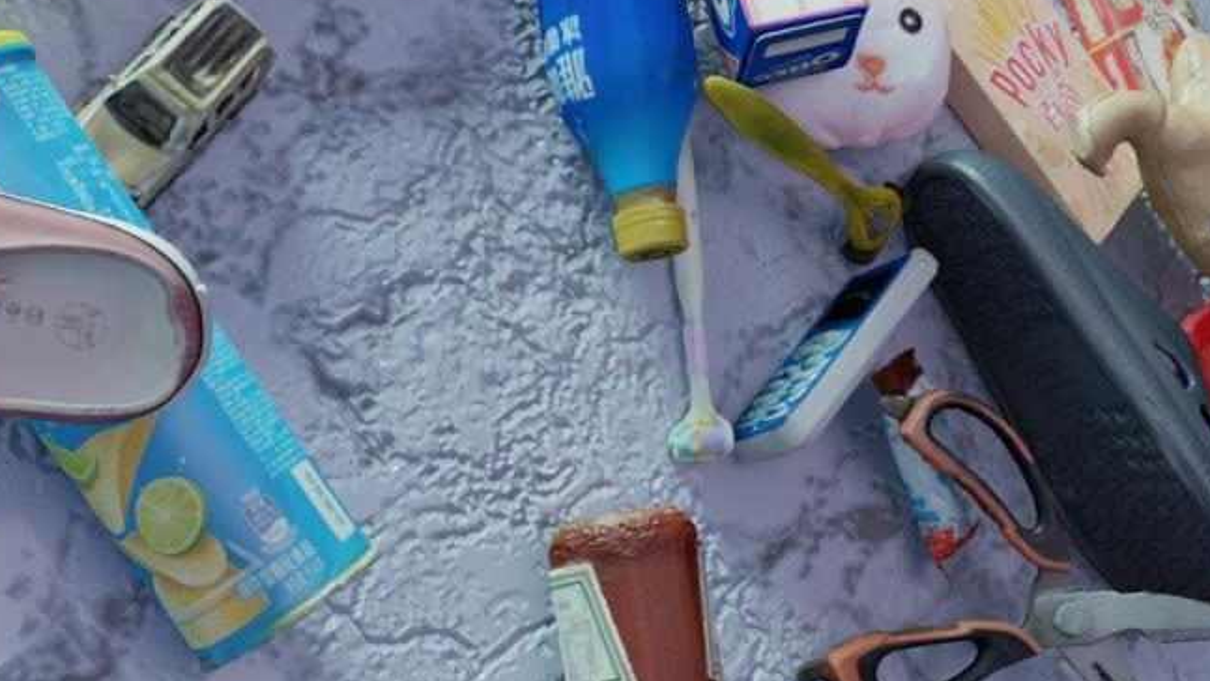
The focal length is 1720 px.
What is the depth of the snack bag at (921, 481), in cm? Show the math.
Edges: (893, 359), (956, 552)
True span across the view ≈ 9.3 cm
Span in pixels = √((956 − 893)² + (552 − 359)²) = 203 px
Depth = focal length × true span ÷ span in pixels = 1720 × 9.3 ÷ 203 = 78.8 cm
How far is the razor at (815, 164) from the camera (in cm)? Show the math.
Edges: (715, 74), (874, 259)
True span across the view ≈ 10.9 cm
Span in pixels = √((874 − 715)² + (259 − 74)²) = 244 px
Depth = focal length × true span ÷ span in pixels = 1720 × 10.9 ÷ 244 = 76.8 cm
